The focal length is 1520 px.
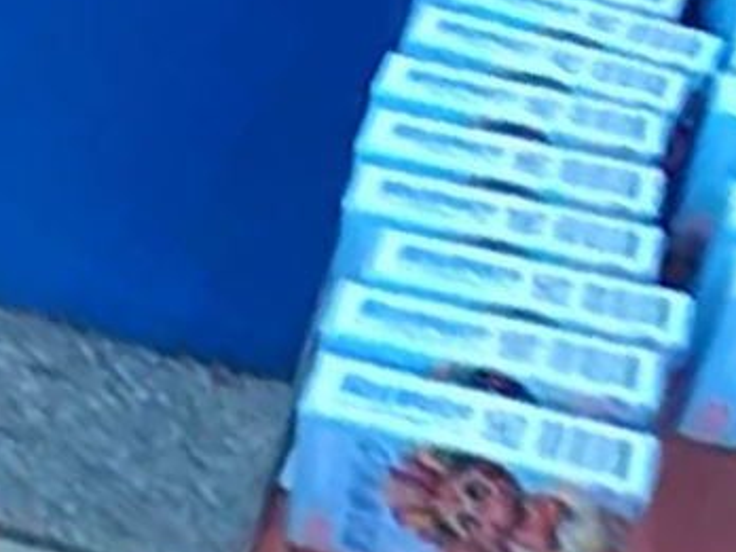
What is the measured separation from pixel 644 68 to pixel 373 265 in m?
0.125

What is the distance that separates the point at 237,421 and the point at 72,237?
207 mm

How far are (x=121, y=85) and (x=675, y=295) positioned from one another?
0.808 meters

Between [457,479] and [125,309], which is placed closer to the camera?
[457,479]

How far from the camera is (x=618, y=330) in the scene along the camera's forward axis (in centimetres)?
41.6

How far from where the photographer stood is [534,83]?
0.484 m

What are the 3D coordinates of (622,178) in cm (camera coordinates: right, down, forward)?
(7.6, -2.9, 45.7)

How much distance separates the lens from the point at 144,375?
1.268 meters

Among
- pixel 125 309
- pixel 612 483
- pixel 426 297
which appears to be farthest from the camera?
pixel 125 309

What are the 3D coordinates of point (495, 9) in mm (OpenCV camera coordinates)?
(43, -90, 513)

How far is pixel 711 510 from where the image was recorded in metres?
0.458

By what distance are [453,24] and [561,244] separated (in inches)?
4.03

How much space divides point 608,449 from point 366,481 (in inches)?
2.57

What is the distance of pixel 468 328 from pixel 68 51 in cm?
81.5

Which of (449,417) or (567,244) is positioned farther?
(567,244)

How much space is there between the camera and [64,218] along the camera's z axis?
125.6 centimetres

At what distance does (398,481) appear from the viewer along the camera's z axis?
401 millimetres

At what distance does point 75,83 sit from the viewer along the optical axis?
3.869 feet

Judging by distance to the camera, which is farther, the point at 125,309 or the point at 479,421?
the point at 125,309

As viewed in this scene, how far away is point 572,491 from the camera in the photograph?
38.6 cm

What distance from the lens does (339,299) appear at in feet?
1.366

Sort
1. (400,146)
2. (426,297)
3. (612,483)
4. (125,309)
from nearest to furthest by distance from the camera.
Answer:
(612,483), (426,297), (400,146), (125,309)

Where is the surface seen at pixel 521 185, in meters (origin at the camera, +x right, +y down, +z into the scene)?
(0.045, -0.027, 0.452)
